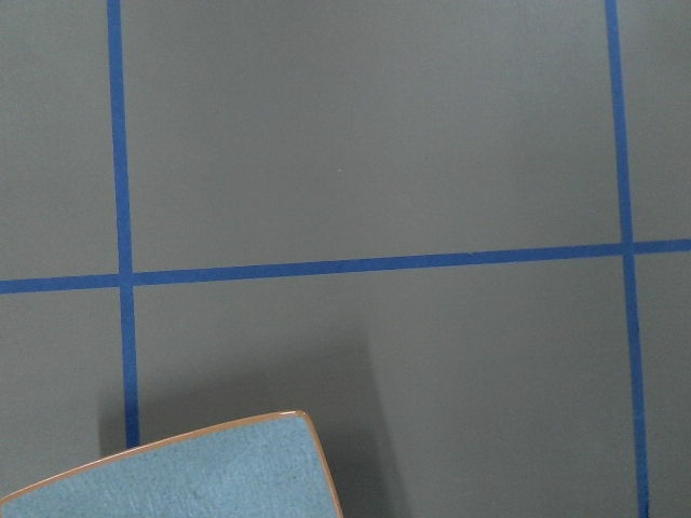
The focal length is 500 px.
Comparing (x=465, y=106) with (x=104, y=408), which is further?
(x=465, y=106)

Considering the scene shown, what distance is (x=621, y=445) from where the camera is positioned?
412 mm

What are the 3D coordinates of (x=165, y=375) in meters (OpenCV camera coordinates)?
(-0.138, 0.088, 0.386)

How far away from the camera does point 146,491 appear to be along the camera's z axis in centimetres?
33.0

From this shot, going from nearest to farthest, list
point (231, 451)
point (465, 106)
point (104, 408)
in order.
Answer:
point (231, 451) → point (104, 408) → point (465, 106)

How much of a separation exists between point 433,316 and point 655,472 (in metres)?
0.229

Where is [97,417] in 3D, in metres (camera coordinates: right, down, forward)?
(-0.188, 0.119, 0.380)

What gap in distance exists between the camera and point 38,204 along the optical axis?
0.381 m

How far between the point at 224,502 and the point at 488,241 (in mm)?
276

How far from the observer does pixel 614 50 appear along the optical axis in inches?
16.49

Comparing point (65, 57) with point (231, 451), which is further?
point (65, 57)

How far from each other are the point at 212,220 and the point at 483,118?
0.765 ft

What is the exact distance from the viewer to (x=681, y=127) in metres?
0.422

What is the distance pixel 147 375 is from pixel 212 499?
107 millimetres

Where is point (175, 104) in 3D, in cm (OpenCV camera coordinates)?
(-13.2, -12.2, 39.0)

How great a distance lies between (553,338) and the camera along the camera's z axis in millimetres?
410

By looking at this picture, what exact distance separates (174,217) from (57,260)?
0.305 feet

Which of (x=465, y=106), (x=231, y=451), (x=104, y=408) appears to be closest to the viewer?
(x=231, y=451)

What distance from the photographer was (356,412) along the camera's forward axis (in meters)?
0.397

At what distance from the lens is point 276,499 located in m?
0.338

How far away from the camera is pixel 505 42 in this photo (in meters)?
0.411

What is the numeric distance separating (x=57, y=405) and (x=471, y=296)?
33.1 cm

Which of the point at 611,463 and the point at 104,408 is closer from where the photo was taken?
the point at 104,408
